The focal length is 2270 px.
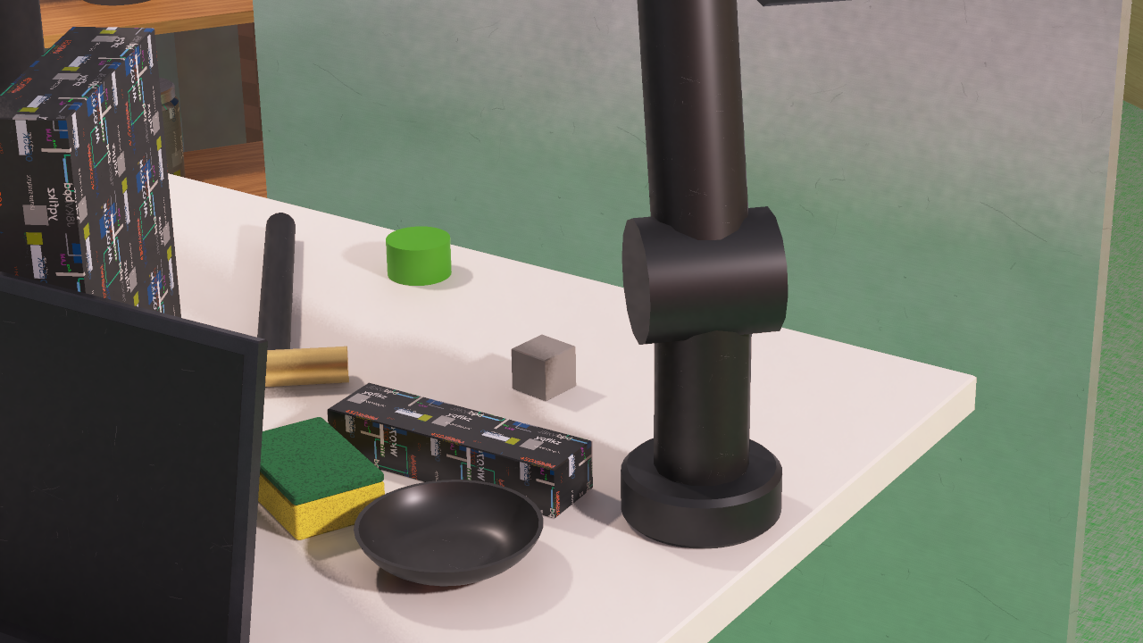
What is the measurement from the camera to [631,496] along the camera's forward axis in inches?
56.44

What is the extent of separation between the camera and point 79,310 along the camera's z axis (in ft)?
4.10

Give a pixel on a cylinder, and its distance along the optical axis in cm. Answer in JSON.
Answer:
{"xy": [418, 255], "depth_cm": 180.3}

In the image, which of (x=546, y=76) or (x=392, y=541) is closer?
(x=392, y=541)

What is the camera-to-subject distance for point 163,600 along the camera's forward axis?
125.1 centimetres

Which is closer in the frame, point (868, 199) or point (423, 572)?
point (423, 572)

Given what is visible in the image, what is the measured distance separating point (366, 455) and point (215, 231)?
0.46 meters

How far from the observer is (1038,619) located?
1.94 meters

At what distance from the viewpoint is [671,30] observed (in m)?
1.35

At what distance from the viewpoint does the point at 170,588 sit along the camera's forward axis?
49.11 inches

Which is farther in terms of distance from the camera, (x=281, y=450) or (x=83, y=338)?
(x=281, y=450)

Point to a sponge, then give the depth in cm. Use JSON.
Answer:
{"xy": [314, 478], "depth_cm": 144.9}

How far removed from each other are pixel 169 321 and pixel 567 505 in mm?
352

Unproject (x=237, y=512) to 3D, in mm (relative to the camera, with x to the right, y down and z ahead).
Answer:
(-179, 102, 1214)

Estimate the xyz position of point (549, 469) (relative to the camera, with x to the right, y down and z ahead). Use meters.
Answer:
(-0.014, 0.094, 1.447)

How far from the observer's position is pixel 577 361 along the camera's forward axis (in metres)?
1.68

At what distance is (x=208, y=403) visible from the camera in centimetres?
121.2

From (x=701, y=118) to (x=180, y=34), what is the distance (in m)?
1.66

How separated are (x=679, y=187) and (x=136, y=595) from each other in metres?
0.40
